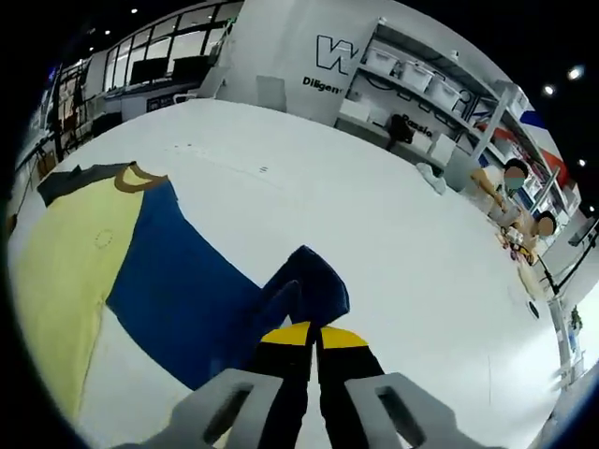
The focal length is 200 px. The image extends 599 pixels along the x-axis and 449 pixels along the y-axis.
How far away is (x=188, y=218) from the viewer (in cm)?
22.0

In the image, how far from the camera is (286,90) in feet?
6.483

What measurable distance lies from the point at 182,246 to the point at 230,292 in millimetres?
80

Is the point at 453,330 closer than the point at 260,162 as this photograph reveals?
Yes

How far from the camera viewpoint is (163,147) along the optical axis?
0.326m

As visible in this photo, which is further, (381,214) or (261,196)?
(381,214)

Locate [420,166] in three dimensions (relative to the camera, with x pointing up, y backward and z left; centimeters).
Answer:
(31.1, -75.9, -50.0)

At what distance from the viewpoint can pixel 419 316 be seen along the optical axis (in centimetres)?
21.6

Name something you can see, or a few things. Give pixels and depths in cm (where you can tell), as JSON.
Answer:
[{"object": "table", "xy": [374, 206], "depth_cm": 37.5}, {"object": "collar", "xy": [140, 178]}, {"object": "blue sleeve", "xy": [197, 290], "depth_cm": 16.2}]

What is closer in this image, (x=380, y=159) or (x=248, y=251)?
(x=248, y=251)

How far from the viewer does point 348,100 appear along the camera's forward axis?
1.511 meters

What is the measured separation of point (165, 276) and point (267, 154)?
33.4 centimetres

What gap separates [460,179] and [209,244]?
1.892 metres

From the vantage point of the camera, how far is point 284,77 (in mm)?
1855

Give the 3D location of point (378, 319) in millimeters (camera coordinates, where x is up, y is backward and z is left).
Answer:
(-97, -200, -77)

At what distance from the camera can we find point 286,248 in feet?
0.777

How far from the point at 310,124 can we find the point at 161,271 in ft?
2.499

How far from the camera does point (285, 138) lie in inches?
20.03
